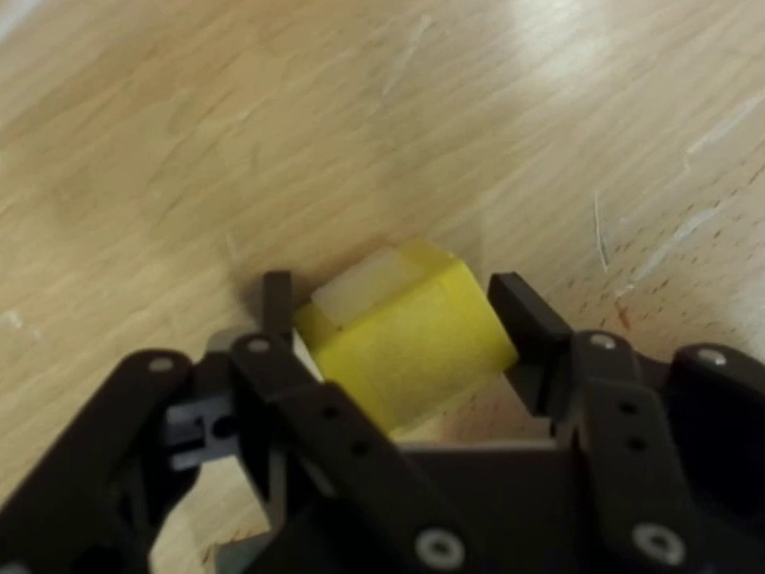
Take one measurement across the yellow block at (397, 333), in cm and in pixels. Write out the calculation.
True span ≈ 4.2 cm
Endpoints: (356, 264), (441, 407)
Span in the image = √((441 - 356)² + (407 - 264)²) = 166 px
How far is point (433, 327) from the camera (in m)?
0.133
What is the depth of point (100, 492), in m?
0.082
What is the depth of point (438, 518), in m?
0.071
